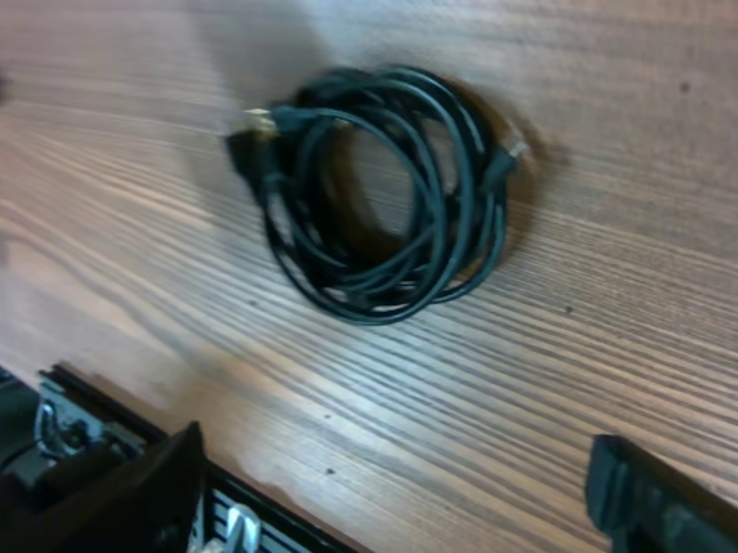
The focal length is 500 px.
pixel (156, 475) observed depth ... 0.078 m
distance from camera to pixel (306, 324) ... 0.319 m
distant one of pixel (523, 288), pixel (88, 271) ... Pixel (88, 271)
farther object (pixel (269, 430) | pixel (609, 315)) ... Pixel (269, 430)
